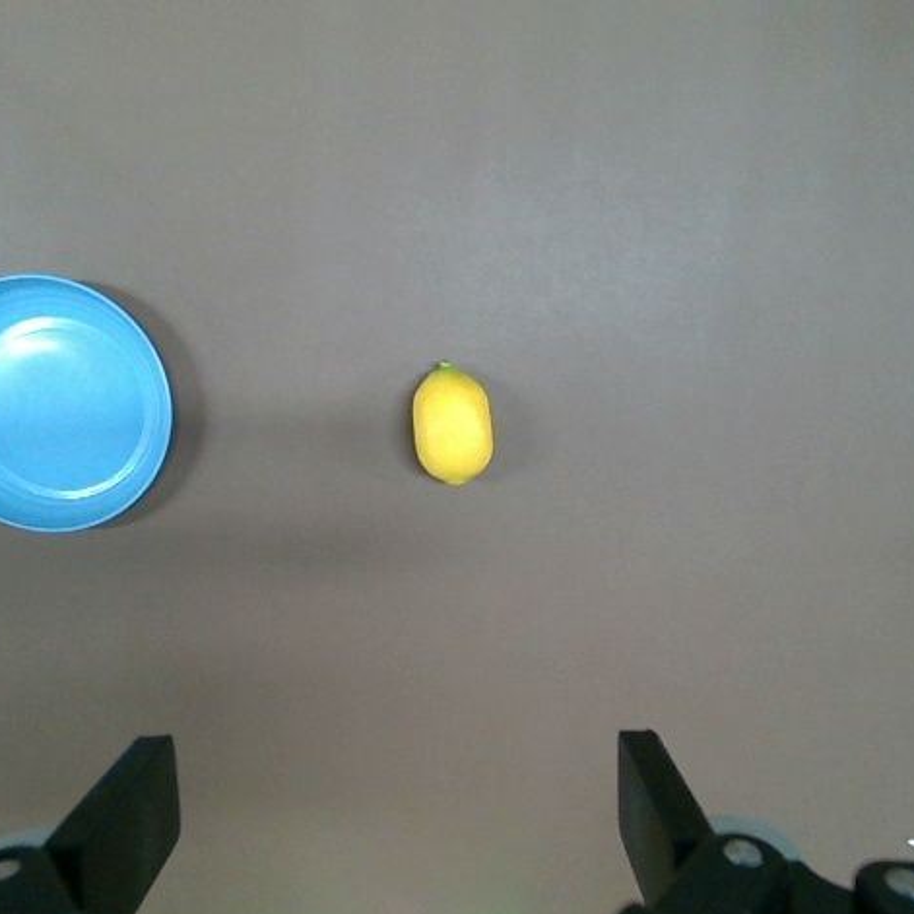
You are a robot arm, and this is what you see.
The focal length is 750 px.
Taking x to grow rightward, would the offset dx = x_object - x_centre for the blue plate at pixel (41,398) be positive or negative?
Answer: negative
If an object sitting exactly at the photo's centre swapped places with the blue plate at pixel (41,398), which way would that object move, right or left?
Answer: left
